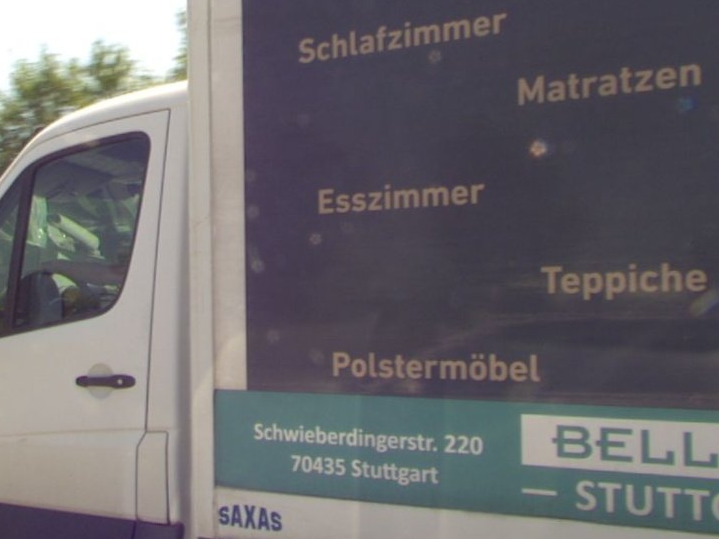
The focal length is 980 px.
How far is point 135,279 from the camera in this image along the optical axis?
2998 mm

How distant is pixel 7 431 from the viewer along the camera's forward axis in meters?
3.55

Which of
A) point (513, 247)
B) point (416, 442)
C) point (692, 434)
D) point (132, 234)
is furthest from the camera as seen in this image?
point (132, 234)

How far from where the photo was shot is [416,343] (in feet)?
10.1

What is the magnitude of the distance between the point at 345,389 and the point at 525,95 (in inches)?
38.2

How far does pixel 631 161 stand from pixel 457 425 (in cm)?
80

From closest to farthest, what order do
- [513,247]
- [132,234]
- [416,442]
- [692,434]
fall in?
[692,434] < [513,247] < [416,442] < [132,234]

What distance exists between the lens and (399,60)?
3.16m

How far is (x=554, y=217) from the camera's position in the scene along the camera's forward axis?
8.89 ft

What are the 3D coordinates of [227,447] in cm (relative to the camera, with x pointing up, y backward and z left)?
(-56, -319, 43)

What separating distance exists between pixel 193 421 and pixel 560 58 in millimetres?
1564

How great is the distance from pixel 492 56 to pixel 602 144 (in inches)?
14.3

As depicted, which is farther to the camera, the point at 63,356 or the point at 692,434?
the point at 63,356

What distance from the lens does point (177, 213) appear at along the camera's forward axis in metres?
3.38

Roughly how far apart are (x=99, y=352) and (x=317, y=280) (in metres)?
0.80

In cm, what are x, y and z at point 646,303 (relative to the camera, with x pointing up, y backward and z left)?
(-8, -264, -70)

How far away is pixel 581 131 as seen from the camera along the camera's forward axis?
8.84 feet

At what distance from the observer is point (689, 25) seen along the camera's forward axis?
103 inches

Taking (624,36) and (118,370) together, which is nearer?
(624,36)

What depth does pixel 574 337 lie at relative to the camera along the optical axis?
270 centimetres

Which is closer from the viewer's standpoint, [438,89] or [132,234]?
[438,89]

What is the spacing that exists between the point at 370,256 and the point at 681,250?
2.90ft

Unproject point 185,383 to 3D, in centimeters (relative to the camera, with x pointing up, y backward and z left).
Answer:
(-37, -327, 59)
